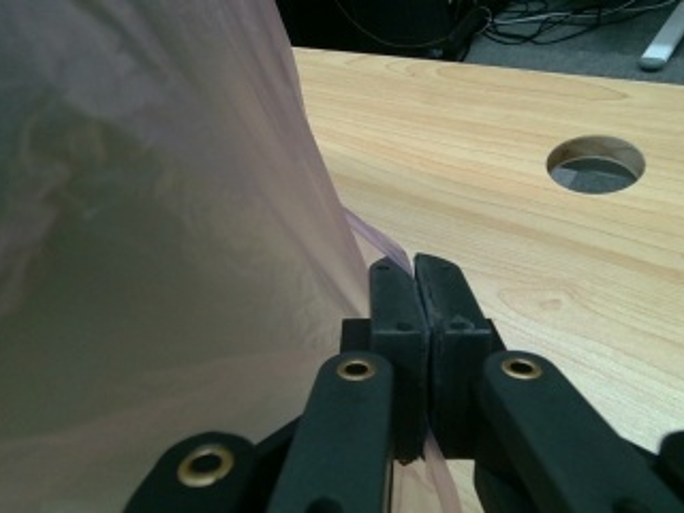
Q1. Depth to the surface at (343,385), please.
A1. It's roughly 0.068 m from the lens.

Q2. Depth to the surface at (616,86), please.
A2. It's roughly 0.285 m from the lens.

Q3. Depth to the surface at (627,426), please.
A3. It's roughly 0.161 m from the lens.

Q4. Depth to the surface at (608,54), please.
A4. It's roughly 1.389 m from the lens.

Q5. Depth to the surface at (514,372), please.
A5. It's roughly 0.069 m from the lens.

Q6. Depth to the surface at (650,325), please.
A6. It's roughly 0.181 m from the lens.

